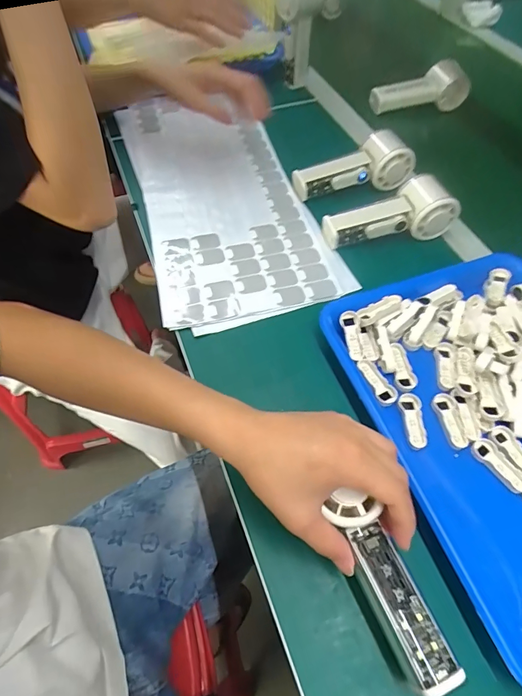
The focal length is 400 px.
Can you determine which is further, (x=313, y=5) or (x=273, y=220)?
(x=313, y=5)

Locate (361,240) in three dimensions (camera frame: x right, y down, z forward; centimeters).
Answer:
(12.2, -13.0, 48.2)

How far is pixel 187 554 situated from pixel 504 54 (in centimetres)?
112.5

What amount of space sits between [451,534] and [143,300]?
120.1cm

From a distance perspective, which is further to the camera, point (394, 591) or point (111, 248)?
point (111, 248)

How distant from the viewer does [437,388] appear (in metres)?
0.38

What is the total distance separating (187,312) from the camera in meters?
0.43

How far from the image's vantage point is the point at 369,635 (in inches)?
11.16

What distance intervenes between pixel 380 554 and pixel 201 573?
1.010 feet

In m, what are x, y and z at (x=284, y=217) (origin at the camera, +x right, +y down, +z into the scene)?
(0.030, -0.169, 0.514)

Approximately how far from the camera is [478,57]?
862 mm

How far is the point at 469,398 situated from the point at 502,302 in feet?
0.41

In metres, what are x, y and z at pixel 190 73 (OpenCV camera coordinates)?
(-0.095, -0.372, 0.538)

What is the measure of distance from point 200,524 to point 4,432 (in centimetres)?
76.4

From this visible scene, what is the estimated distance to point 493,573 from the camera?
0.31 m

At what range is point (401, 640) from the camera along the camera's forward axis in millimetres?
249

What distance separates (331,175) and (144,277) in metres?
0.96

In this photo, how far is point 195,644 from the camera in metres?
0.54

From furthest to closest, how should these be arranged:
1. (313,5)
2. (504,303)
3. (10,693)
(313,5), (504,303), (10,693)

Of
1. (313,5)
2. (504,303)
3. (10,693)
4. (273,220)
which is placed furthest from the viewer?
(313,5)

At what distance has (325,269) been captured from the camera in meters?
0.46

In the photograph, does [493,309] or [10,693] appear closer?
[10,693]

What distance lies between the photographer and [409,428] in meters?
0.36
